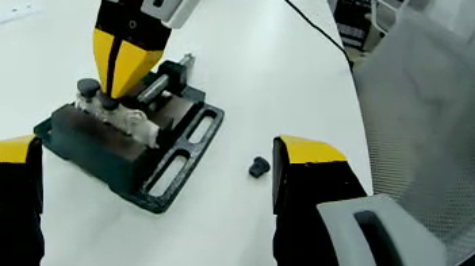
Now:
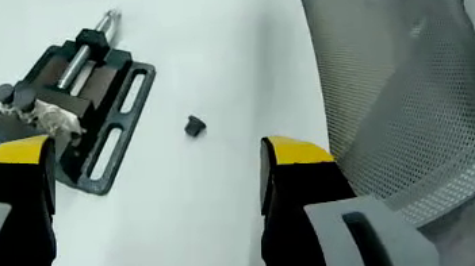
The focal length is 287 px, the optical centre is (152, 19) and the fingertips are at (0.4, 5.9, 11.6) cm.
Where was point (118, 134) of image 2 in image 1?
[183, 161]
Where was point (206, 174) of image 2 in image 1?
[262, 212]
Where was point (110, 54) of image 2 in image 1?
[186, 90]
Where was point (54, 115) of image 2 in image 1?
[137, 120]
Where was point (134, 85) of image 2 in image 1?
[203, 123]
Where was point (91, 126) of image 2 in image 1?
[163, 144]
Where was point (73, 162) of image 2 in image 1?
[140, 173]
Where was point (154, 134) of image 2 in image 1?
[217, 169]
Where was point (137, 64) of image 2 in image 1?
[208, 105]
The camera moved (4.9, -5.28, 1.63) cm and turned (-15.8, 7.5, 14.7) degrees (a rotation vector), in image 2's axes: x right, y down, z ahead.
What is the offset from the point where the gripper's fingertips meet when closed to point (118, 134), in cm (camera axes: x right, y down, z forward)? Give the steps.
Same point in image 1: (183, 161)
Lens distortion: noticeable, but triangulation still works here
Corrected for the turn = (183, 161) rotated by (15.8, -7.5, -14.7) degrees = (167, 66)
Shift in y = 66 - 134 = -68 px
Pixels from centre = 66 - 19 = 47 px
Depth = (focal length * move down - pixels from centre * move ahead) / shift = (287 * (-5.28) - 47 * 1.63) / (-68) = (-1515.36 - 76.61) / (-68) = -1591.97 / (-68) = 23.4 cm
Right of the camera ~ -2.9 cm
Down from the camera ~ 10.1 cm
From the fingertips = (right, down, depth) - fingertips = (-2.9, 10.1, 23.4) - (0.4, 5.9, 11.6) = (-3.3, 4.2, 11.8) cm
Between the fingers? no
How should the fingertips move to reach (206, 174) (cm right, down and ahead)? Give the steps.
Same point in image 1: (262, 212)
Lens distortion: too large to triangulate
Depth by eye ~ 20.9 cm
Right of the camera ~ 4.5 cm
Down from the camera ~ 12.9 cm
From the fingertips = (right, down, depth) - fingertips = (4.5, 12.9, 20.9) - (0.4, 5.9, 11.6) = (4.1, 7.0, 9.3) cm
Between the fingers? no
